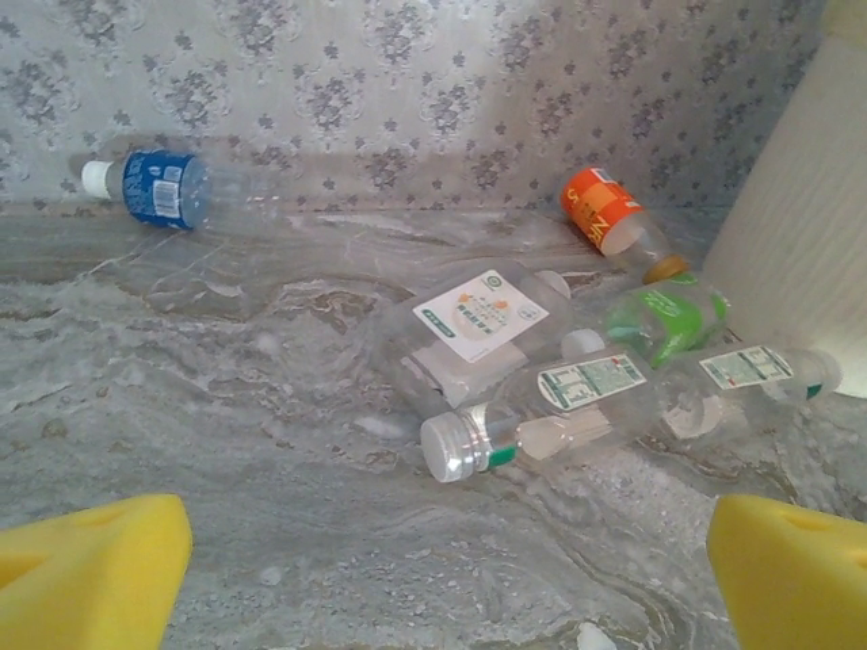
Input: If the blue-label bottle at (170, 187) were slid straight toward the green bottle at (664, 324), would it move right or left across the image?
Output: right
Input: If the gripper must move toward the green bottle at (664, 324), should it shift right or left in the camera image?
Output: right
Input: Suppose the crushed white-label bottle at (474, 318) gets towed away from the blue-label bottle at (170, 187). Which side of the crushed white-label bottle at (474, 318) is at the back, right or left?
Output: left
